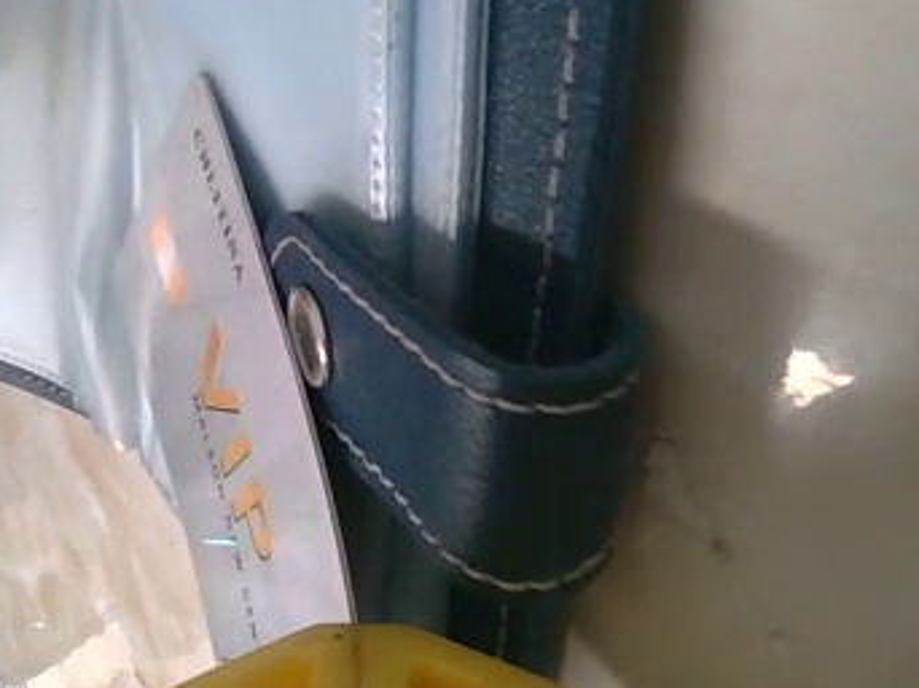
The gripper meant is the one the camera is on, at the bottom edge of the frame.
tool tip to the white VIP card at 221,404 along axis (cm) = 3
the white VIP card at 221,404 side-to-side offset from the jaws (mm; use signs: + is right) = -16
